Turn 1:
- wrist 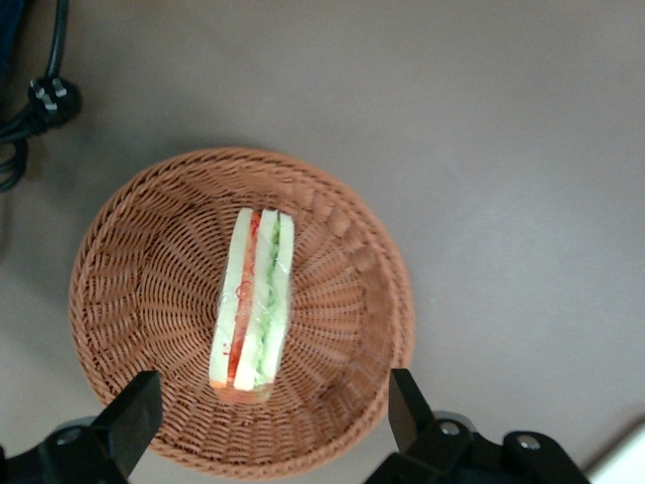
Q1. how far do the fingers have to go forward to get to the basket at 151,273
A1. 20.5 cm

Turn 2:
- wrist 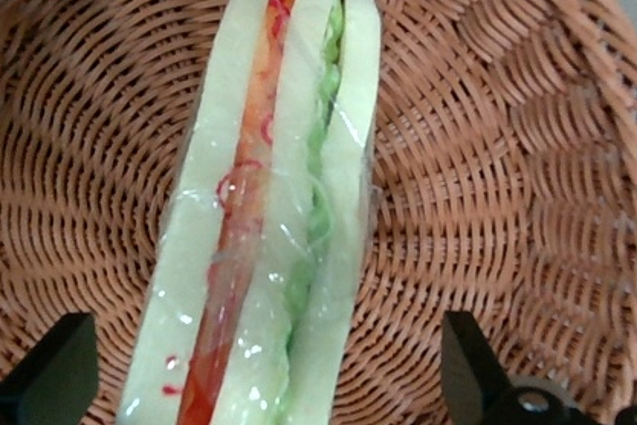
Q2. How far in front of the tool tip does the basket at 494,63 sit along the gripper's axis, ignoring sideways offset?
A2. 5.2 cm

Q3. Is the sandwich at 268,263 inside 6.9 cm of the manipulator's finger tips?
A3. Yep

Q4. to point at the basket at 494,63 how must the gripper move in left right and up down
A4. 6.4 cm to the right / 6.8 cm up

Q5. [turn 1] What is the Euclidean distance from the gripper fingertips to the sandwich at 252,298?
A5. 12.7 cm

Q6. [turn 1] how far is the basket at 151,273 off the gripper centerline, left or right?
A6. 15.0 cm to the left

